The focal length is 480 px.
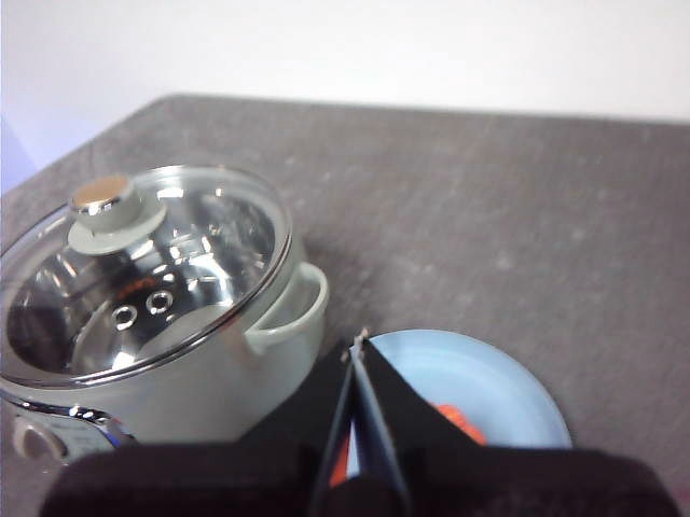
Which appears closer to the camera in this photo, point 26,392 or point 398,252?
point 26,392

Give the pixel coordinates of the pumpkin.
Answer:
[459, 421]

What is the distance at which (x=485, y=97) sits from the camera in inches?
29.40

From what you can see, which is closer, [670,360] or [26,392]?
[26,392]

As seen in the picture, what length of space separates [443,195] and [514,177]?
9.1 centimetres

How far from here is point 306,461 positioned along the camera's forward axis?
0.211 feet

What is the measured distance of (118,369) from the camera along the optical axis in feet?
0.941

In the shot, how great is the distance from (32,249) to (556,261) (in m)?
0.468

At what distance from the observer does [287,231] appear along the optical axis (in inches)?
14.35

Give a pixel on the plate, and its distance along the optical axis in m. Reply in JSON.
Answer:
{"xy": [485, 388], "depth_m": 0.386}

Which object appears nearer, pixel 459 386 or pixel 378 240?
pixel 459 386

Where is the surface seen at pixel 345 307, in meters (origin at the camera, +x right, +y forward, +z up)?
(-0.008, 0.483, -0.050)

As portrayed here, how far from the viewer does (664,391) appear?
1.205 feet

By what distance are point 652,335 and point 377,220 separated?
302mm

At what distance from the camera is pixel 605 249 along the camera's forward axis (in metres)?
0.487

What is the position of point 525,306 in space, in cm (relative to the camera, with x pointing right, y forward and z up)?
(15.8, 44.8, -4.6)

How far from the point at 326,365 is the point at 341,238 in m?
0.459

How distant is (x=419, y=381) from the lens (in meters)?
0.403

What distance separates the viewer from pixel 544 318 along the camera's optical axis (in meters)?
0.435
